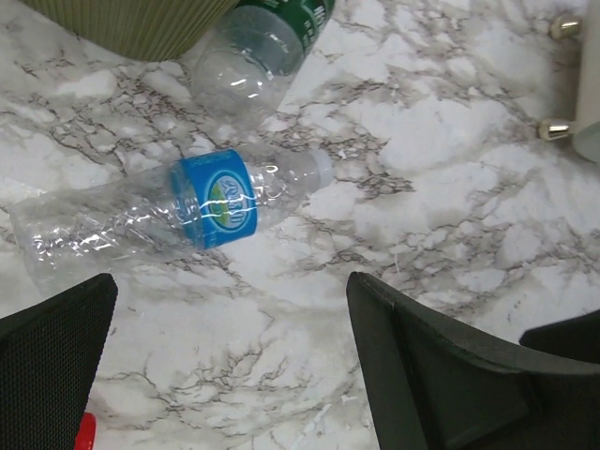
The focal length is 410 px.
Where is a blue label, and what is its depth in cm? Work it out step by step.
Pixel: (209, 175)
Endpoints: (203, 155), (227, 242)
Size in the image = √((227 - 203)² + (242 - 155)²) = 90 px
Physical size ≈ 5.9 cm
Distance from the camera = focal length · physical size / size in the image = 410 · 5.9 / 90 = 26.9 cm
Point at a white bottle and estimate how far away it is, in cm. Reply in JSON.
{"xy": [195, 203], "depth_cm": 25.6}
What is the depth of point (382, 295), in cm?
11.6
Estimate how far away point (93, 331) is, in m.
0.130
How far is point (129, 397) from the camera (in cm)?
29.6
